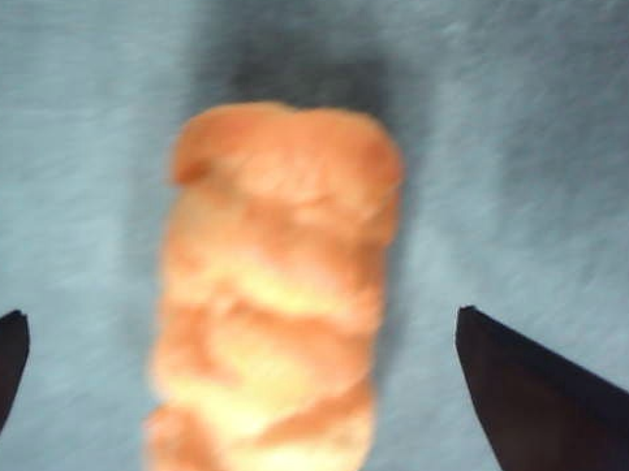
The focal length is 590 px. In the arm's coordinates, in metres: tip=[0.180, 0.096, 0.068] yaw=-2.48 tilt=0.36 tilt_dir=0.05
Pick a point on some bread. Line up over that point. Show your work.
Bread: pixel (281, 227)
Going straight down, the gripper lands at: (263, 305)
Offset right in the image ≈ 0.003 m
Offset up in the image ≈ 0.019 m
Image right, in the arm's axes = (cos(yaw), sin(yaw)) = (cos(-2.48), sin(-2.48)) = (-0.789, -0.614)
Image up, in the arm's axes = (-sin(yaw), cos(yaw)) = (0.614, -0.789)
Move = offset right × image right + offset up × image up = 0.003 × (-0.789, -0.614) + 0.019 × (0.614, -0.789) = (0.009, -0.017) m
Goal = tip + move = (0.180, 0.096) + (0.009, -0.017) = (0.189, 0.079) m
Distance to move = √(0.009² + (-0.017)²) = 0.019 m
Lined up before the move (within 0.02 m)? 0.019 < 0.02, so yes
